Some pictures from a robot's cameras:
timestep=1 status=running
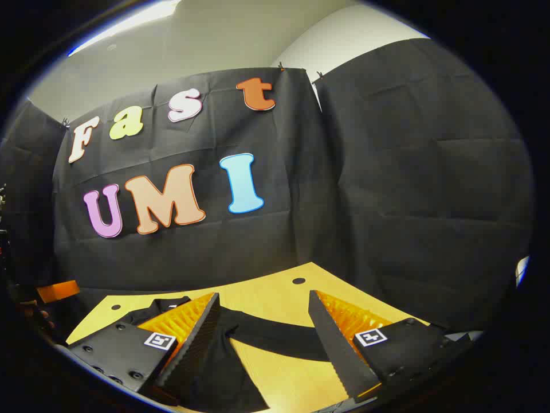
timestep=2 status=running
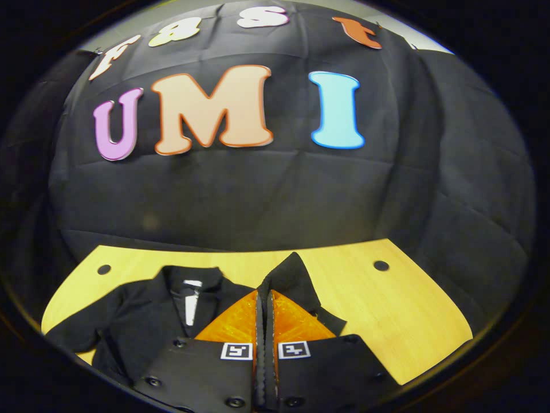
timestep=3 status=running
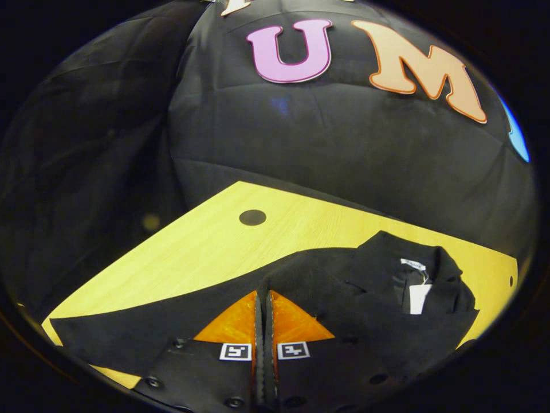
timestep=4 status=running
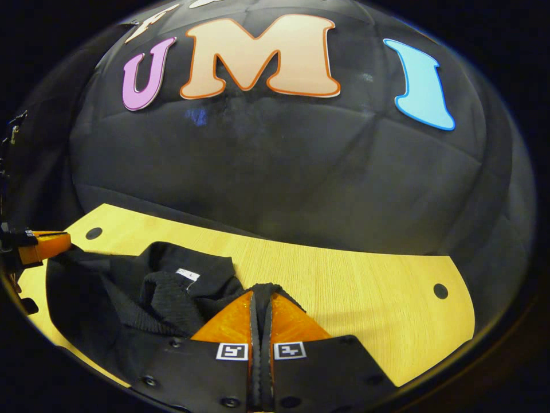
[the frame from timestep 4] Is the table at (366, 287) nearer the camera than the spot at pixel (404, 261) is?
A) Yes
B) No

A

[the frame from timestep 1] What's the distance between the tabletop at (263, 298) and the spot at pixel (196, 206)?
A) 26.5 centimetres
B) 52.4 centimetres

B

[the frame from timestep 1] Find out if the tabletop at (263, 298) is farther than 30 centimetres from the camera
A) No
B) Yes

B

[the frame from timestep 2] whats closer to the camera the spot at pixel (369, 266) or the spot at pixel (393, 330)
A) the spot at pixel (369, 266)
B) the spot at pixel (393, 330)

B

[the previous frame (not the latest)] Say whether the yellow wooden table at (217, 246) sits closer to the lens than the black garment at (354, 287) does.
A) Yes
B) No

B

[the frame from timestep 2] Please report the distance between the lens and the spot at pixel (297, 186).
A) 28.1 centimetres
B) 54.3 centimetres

B

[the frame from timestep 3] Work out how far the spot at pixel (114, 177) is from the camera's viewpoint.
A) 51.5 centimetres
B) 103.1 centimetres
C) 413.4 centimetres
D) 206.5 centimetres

A

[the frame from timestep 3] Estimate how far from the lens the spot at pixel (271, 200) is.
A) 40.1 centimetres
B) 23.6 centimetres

A

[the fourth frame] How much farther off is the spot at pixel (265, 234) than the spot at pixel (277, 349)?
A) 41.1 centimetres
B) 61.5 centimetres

A

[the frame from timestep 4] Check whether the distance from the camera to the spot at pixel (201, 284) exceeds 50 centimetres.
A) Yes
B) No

B

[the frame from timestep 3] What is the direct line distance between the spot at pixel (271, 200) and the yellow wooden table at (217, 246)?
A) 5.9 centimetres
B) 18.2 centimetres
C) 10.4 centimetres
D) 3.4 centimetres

B

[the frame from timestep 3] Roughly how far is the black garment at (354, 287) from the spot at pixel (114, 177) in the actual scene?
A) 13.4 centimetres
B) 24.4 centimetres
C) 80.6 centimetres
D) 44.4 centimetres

C

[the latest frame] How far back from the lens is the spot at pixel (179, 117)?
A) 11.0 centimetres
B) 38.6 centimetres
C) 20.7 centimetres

B

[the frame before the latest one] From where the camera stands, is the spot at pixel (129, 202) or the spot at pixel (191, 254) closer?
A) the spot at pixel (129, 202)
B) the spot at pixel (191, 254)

B

